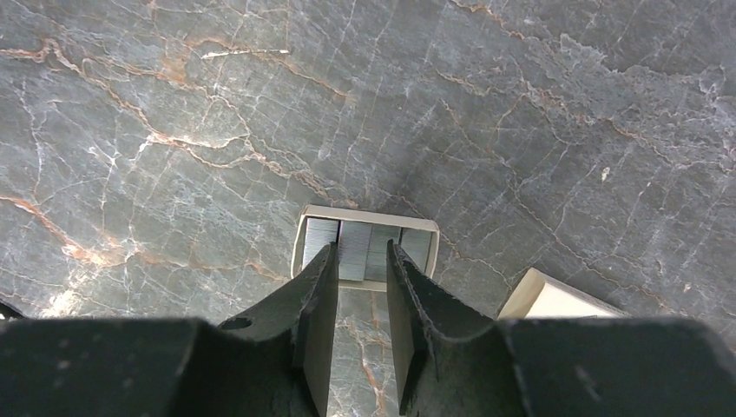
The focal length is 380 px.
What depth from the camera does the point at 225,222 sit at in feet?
0.530

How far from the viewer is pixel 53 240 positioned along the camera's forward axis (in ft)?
0.532

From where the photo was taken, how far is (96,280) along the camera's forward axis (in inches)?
6.60

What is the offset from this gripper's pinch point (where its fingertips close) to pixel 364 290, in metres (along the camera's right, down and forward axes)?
(0.001, 0.020, 0.022)

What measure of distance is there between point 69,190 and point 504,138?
0.183m

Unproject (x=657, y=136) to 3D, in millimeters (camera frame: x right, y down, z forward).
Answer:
(121, -30, 155)

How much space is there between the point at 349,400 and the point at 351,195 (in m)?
0.106

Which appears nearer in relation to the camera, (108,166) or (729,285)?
(108,166)

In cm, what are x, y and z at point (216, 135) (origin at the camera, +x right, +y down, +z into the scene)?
(-6.0, -3.0, 15.1)

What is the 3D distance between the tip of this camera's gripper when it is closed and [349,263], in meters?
0.013

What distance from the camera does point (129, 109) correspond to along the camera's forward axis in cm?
14.8

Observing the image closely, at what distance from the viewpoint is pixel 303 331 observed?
68 mm

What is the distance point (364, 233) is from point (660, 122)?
13.1cm

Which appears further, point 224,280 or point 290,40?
point 224,280

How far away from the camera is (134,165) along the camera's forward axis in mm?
154

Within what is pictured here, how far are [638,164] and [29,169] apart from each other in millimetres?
255

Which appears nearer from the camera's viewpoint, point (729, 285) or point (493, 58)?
point (493, 58)

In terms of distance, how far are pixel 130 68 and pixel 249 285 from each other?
0.100 m

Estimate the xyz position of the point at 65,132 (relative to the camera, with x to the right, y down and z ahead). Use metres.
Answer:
(-0.121, -0.031, 0.150)

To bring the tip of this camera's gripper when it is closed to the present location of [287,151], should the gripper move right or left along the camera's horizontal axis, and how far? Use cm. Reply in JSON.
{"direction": "left", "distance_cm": 3.1}

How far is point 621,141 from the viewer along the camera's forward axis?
6.10 inches

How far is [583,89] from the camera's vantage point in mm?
149

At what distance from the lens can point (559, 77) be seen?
0.148 metres

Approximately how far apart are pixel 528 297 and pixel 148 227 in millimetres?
167

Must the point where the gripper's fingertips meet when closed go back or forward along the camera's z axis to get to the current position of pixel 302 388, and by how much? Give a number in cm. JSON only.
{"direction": "back", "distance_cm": 8.3}
